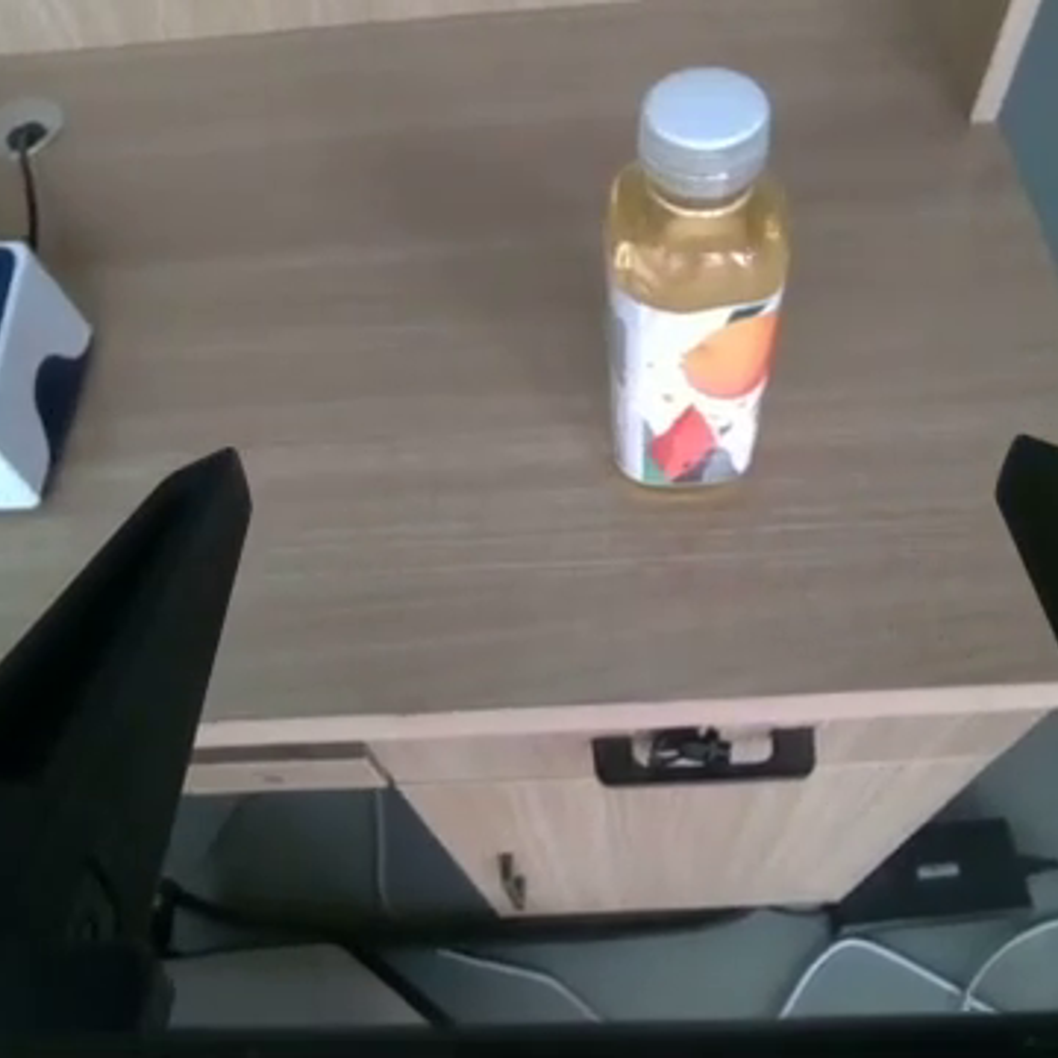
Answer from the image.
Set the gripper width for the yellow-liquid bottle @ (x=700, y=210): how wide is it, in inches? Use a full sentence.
Measured across, the yellow-liquid bottle @ (x=700, y=210) comes to 2.3 inches.

